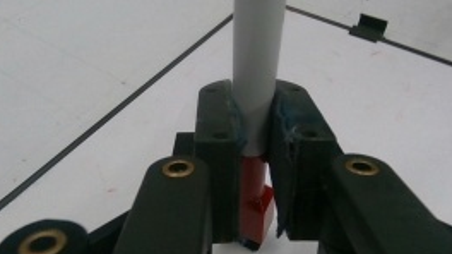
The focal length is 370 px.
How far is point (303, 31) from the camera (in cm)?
21.4
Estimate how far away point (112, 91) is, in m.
0.188
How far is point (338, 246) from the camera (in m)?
0.077
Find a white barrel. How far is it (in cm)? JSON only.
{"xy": [255, 78], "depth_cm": 9.1}
